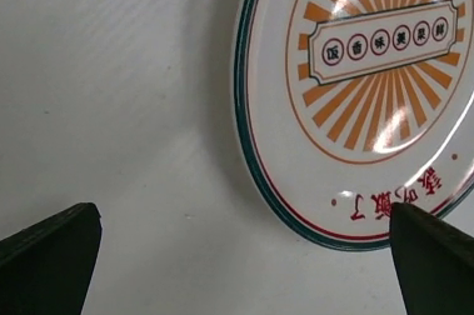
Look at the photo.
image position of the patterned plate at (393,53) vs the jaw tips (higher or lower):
Higher.
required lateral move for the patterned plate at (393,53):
Right.
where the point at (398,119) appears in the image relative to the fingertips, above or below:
Above.
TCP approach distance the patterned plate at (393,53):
92 mm.
